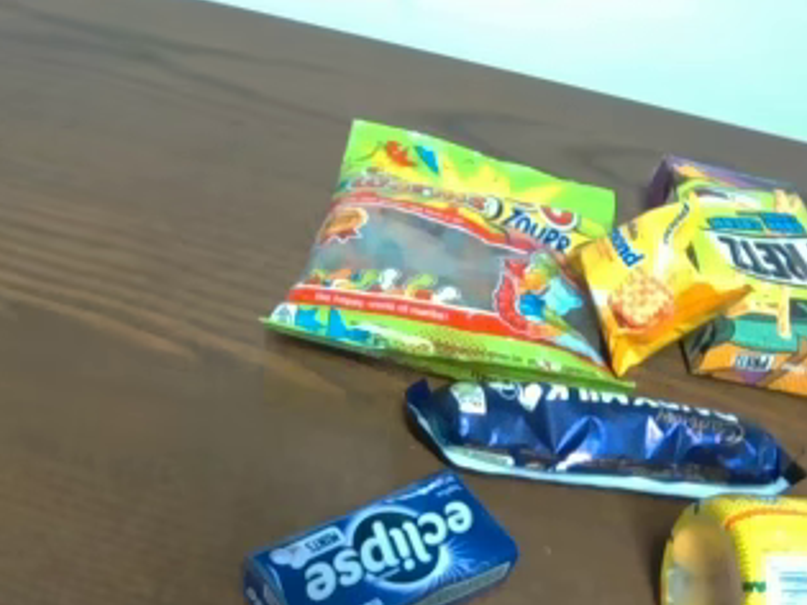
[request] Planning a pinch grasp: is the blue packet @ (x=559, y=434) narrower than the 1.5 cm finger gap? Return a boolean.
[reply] False
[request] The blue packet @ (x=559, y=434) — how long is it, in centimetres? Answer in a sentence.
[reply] The span of the blue packet @ (x=559, y=434) along its longest direction is 14.5 cm.
